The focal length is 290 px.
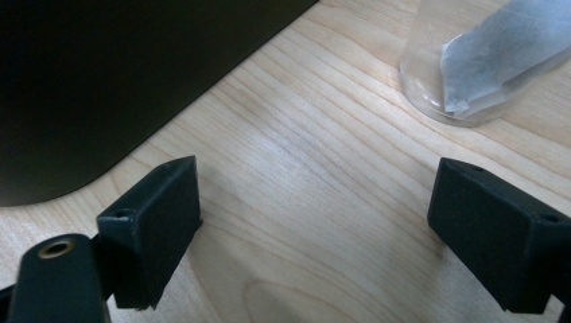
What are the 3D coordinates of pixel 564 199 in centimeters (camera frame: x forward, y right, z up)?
(10.3, 9.9, -1.4)

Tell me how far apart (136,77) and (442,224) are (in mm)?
104

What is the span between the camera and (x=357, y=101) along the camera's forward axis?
124 mm

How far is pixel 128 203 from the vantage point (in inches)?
2.46

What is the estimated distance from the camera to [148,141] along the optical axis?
116mm

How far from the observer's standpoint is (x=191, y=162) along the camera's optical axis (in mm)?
86

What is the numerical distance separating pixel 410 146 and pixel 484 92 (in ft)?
0.108

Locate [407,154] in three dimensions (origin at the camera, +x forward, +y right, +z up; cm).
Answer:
(11.2, 4.7, 0.3)

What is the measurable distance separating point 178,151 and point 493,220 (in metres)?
0.102

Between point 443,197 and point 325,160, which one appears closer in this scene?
point 443,197

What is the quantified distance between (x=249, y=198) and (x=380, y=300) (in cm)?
5.4

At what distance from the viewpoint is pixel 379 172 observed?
0.109 metres

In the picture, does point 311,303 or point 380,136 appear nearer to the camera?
point 311,303

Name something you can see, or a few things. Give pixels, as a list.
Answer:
- cup [485,61]

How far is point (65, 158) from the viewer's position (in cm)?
9.1

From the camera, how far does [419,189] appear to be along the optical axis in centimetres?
10.6

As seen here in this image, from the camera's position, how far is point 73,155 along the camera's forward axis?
0.304ft
